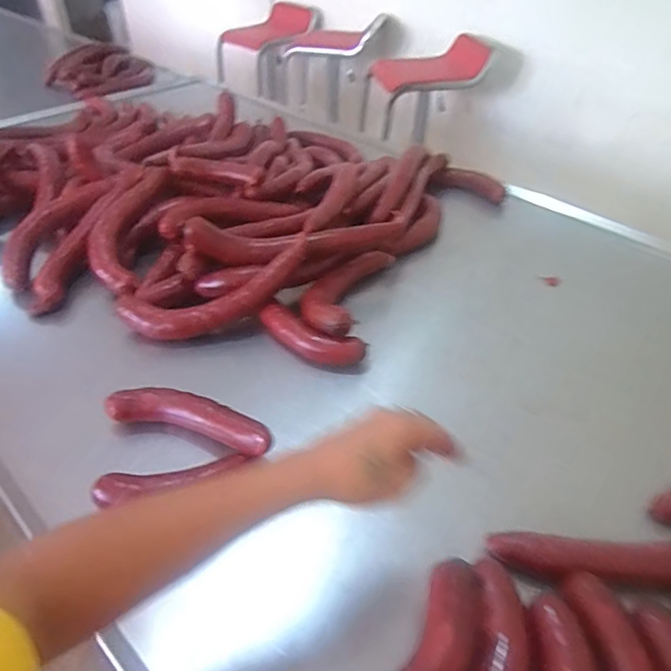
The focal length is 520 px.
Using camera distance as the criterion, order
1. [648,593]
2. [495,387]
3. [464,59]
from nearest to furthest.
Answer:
1. [648,593]
2. [495,387]
3. [464,59]

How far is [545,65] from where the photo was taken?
236.6 cm

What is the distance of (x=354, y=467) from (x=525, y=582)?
9.38 inches

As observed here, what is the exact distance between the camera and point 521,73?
2.38 meters

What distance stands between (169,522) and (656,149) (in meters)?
2.52

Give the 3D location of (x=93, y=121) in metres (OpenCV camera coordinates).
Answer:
(-0.659, -0.584, 1.407)

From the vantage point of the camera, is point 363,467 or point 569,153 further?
point 569,153

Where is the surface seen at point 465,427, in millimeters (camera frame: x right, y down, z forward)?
(164, 116, 652)

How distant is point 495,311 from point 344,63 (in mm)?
2189

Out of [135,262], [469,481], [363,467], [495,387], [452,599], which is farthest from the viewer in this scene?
[135,262]

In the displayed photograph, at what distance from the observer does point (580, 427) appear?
0.69m

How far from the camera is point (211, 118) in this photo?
1.26 metres

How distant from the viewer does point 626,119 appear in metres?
2.21

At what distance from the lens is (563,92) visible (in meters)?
2.36

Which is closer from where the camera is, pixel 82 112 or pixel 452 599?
pixel 452 599

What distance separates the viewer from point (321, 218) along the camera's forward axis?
33.16 inches

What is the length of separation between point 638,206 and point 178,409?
7.909 ft

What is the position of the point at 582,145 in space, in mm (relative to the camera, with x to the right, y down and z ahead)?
(1151, -886, 2399)

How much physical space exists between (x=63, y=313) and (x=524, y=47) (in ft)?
8.28

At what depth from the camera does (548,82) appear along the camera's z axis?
2376 mm

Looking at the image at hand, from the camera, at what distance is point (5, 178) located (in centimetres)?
101.8

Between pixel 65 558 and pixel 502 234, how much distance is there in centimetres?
95.7

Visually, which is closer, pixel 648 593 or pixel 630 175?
pixel 648 593
